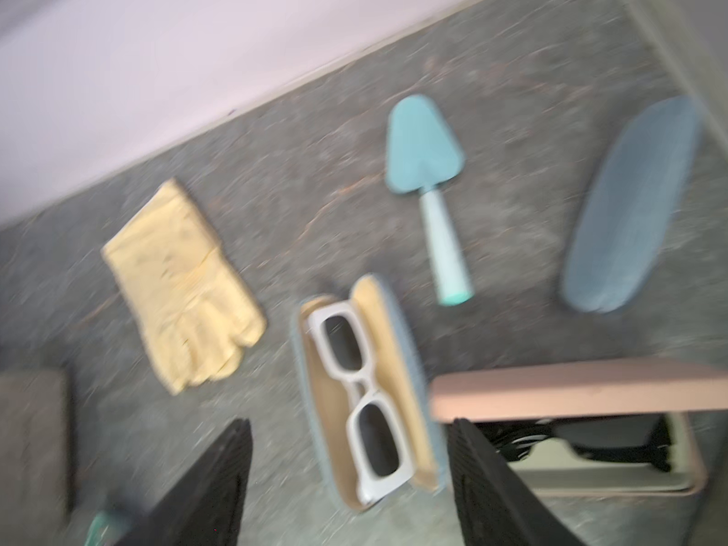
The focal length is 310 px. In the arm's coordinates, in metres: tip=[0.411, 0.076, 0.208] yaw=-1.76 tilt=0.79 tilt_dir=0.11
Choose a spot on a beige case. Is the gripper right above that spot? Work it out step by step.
Beige case: at (638, 384)
Going straight down, the gripper lands at: (405, 393)
Error right in the image ~ 0.130 m
Error up in the image ~ 0.011 m
Image right, in the arm's axes = (cos(yaw), sin(yaw)) = (cos(-1.76), sin(-1.76)) = (-0.188, -0.982)
Image up, in the arm's axes = (-sin(yaw), cos(yaw)) = (0.982, -0.188)
Move = error right * image right + error up * image up = 0.130 * (-0.188, -0.982) + 0.011 * (0.982, -0.188) = (-0.014, -0.130) m
Goal = tip + move = (0.411, 0.076) + (-0.014, -0.130) = (0.397, -0.054) m
Length of the move = sqrt((-0.014)**2 + (-0.130)**2) = 0.131 m
Lined up (within 0.02 m)? 0.131 >= 0.02, so no
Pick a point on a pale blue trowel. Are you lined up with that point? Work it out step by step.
Pale blue trowel: at (424, 152)
Going straight down, the gripper lands at: (405, 393)
Error right in the image ~ 0.027 m
Error up in the image ~ 0.210 m
Image right, in the arm's axes = (cos(yaw), sin(yaw)) = (cos(-1.76), sin(-1.76)) = (-0.188, -0.982)
Image up, in the arm's axes = (-sin(yaw), cos(yaw)) = (0.982, -0.188)
Move = error right * image right + error up * image up = 0.027 * (-0.188, -0.982) + 0.210 * (0.982, -0.188) = (0.201, -0.066) m
Goal = tip + move = (0.411, 0.076) + (0.201, -0.066) = (0.612, 0.010) m
Length of the move = sqrt(0.201**2 + (-0.066)**2) = 0.212 m
Lined up (within 0.02 m)? 0.212 >= 0.02, so no
